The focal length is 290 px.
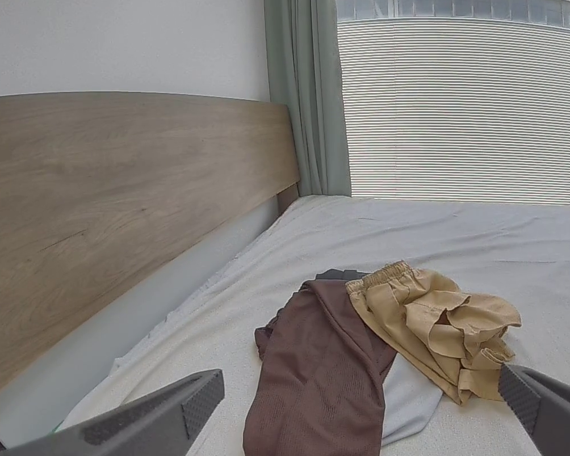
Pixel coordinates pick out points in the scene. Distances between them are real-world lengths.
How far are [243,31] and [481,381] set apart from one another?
4.591ft

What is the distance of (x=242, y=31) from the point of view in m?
1.11

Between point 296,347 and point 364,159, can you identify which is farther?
point 364,159

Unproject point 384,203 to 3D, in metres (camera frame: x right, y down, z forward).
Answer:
(0.454, -0.114, 1.307)

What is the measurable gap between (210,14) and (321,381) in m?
1.13

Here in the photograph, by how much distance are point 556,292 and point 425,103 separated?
1.12 meters

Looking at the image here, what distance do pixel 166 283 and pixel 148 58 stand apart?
57.7 centimetres

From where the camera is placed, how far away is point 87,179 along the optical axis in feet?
1.70

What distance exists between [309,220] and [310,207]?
17.4cm

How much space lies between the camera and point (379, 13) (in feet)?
4.01

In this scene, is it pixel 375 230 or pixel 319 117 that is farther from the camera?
pixel 319 117

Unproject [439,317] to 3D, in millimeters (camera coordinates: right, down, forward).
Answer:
(231, 141, 400)

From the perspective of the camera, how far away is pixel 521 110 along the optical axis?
111.2cm

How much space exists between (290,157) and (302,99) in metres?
0.29

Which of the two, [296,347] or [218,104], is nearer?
[296,347]

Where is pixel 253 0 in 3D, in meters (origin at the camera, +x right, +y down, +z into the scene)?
(-0.192, -1.028, 1.160)

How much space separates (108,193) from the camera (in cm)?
56.2

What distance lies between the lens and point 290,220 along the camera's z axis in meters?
1.19

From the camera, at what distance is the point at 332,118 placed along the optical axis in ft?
4.41

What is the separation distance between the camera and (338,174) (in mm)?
1459

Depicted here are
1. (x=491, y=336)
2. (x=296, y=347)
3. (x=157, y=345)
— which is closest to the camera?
(x=491, y=336)

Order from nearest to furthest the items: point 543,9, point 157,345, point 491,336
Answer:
1. point 491,336
2. point 157,345
3. point 543,9

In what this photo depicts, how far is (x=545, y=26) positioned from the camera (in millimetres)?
915
